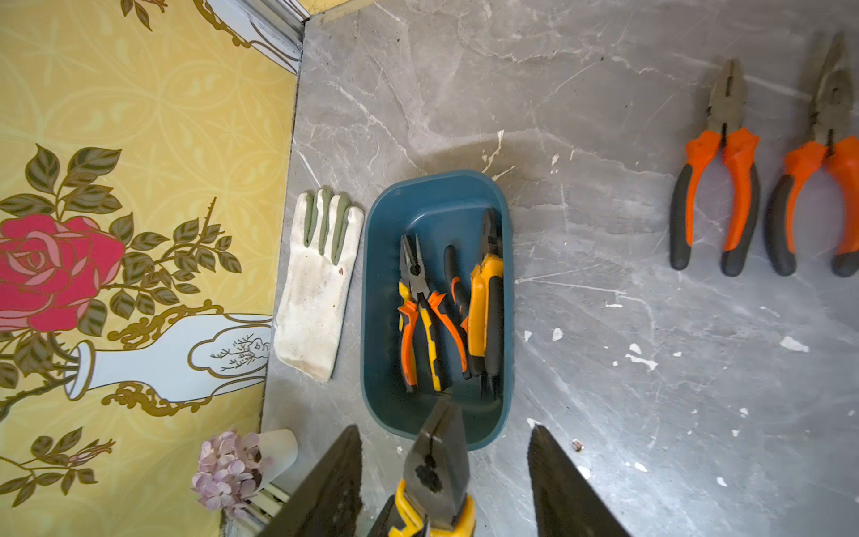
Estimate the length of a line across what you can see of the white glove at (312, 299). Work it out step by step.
Physical size: about 24.5 cm
Edges: (298, 368), (333, 196)
Size in the image = sqrt((333 - 298)^2 + (368 - 196)^2) = 176 px
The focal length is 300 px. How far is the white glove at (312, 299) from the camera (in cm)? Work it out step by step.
Depth = focal length * physical size / size in the image = 300 * 24.5 / 176 = 41.8 cm
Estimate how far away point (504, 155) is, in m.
0.34
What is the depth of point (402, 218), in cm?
36.4
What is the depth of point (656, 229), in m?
0.27
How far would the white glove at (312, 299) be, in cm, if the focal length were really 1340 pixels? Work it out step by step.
Depth = focal length * physical size / size in the image = 1340 * 24.5 / 176 = 186.5 cm
